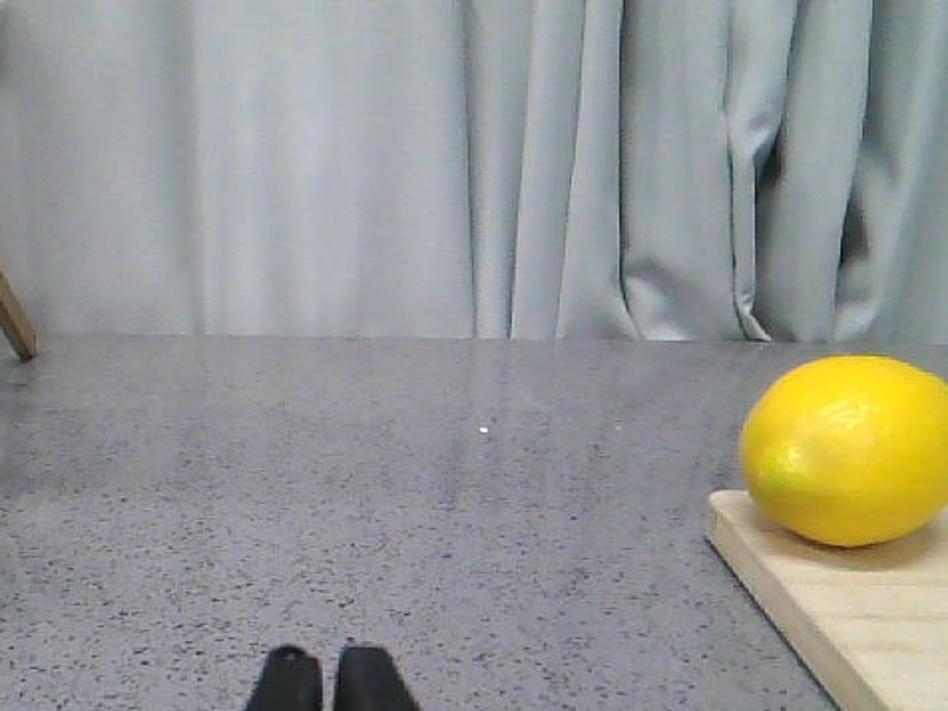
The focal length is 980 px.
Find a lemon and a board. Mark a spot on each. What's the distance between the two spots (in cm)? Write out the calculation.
Lemon: at (853, 443), depth ≈ 31.7 cm
Board: at (871, 616), depth ≈ 30.3 cm
Difference across the image ≈ 5.3 cm
Depth difference = 31.7 - 30.3 = 1.4 cm
Distance = √(difference across the image² + depth difference²) = √(5.3² + 1.4²) = 5.5 cm
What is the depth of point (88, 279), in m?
0.701
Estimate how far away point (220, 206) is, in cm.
70.1
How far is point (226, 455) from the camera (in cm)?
48.4
